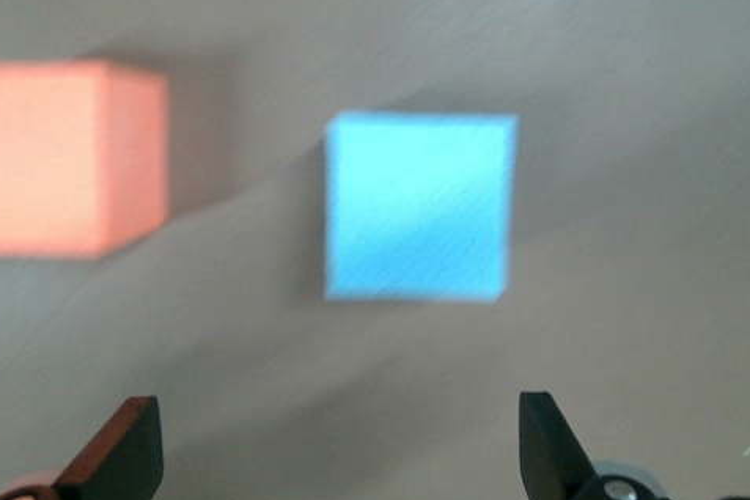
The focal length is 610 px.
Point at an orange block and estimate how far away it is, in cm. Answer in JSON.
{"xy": [43, 158], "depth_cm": 20.0}
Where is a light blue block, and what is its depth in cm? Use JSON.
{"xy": [420, 184], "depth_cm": 19.7}
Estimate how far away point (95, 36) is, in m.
0.26
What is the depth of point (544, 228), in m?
0.26
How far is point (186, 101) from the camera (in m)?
0.26
